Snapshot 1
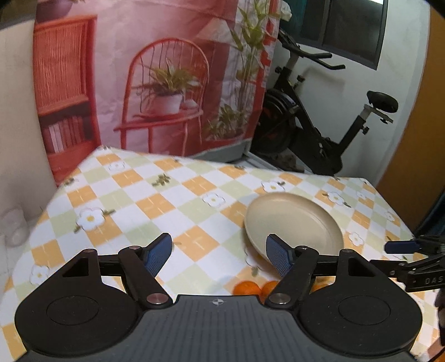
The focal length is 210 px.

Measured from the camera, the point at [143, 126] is 79 cm away.
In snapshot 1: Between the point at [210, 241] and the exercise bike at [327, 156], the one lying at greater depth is the exercise bike at [327, 156].
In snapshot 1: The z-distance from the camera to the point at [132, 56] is 58 cm.
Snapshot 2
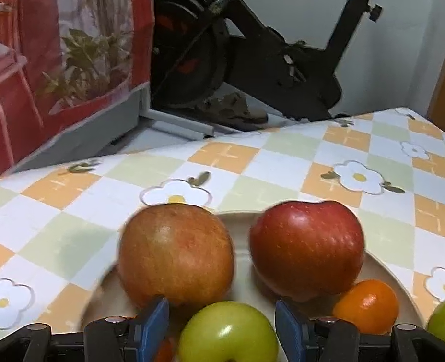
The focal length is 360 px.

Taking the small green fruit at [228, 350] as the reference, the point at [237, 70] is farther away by 107 cm.
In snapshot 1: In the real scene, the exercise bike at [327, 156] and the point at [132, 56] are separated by 118 cm, point to point.
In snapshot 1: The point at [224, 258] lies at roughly 31 cm from the camera.
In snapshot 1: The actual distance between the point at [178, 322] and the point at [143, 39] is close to 80 cm.
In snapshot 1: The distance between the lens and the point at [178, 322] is 5 cm.
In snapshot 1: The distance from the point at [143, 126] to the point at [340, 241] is 79 cm.
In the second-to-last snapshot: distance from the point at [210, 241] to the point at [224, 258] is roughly 4 cm
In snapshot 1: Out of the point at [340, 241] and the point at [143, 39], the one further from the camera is the point at [143, 39].
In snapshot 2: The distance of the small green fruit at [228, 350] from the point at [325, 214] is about 9 cm.
